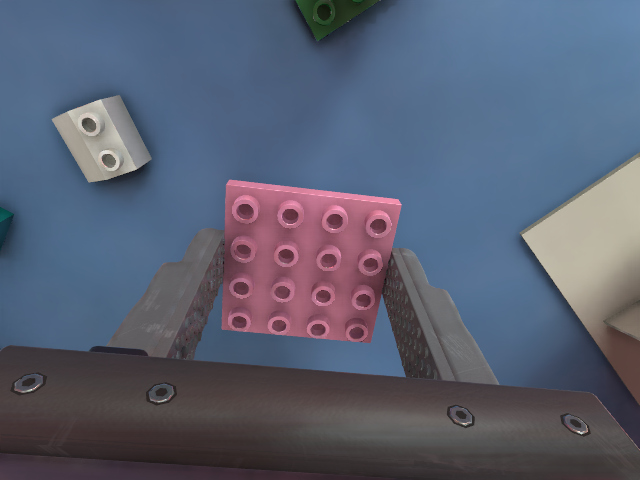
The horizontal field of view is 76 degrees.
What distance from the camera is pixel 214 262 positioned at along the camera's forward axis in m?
0.137

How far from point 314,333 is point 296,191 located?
0.060m

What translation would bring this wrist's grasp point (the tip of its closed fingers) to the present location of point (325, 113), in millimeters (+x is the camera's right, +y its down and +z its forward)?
(8, -68, 30)

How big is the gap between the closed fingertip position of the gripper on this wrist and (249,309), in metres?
0.031

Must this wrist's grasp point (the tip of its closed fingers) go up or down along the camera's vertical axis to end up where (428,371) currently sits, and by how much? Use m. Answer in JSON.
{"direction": "down", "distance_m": 0.026}

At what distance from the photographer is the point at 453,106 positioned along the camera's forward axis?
19.3 cm

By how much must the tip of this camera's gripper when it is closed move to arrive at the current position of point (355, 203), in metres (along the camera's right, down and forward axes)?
(0.018, -0.021, -0.016)

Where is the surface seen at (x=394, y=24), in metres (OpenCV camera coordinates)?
(0.033, -0.094, 0.178)

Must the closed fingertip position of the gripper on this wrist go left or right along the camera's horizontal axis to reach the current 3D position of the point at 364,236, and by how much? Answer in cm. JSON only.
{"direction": "right", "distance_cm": 2.2}

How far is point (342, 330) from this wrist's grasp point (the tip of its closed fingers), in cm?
3.5

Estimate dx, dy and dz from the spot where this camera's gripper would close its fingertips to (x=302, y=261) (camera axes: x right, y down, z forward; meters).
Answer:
(-0.001, 0.000, -0.006)

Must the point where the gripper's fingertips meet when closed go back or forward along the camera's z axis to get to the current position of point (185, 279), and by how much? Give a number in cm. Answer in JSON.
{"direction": "back", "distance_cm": 4.3}

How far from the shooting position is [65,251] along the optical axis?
222 millimetres

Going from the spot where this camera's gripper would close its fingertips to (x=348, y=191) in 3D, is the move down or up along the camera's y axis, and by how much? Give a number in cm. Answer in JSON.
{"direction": "up", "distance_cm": 3.3}

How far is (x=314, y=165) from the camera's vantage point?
204mm

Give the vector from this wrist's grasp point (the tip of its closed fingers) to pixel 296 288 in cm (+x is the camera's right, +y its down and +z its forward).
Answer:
(-0.4, 1.1, -0.1)

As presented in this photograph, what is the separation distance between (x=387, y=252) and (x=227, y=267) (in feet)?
0.204

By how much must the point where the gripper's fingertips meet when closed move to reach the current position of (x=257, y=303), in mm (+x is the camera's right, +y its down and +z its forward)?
(-20, 18, 2)

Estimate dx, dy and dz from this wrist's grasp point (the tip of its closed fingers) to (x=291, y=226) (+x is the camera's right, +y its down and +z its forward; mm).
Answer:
(-5, -13, -17)

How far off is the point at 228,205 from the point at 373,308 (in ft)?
0.234
